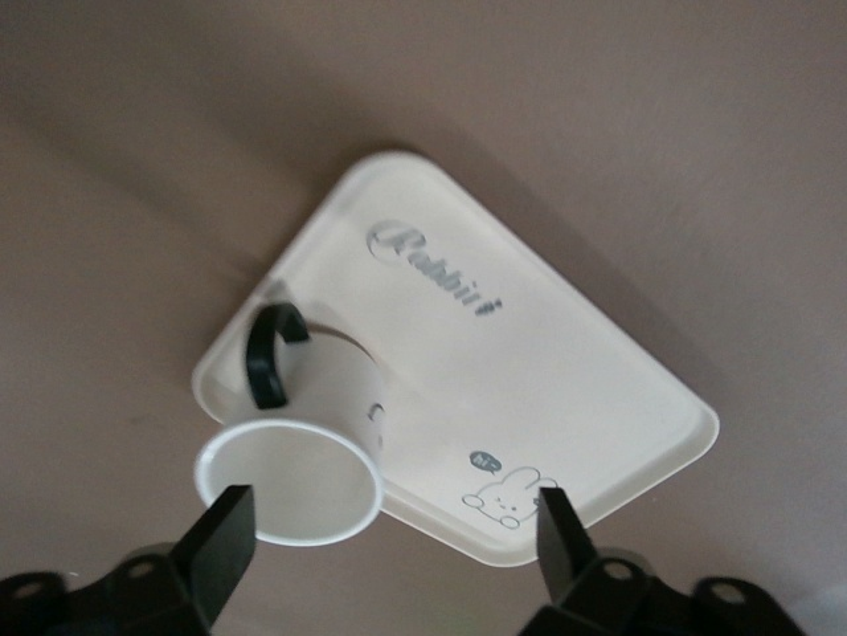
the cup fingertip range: 9.4 cm
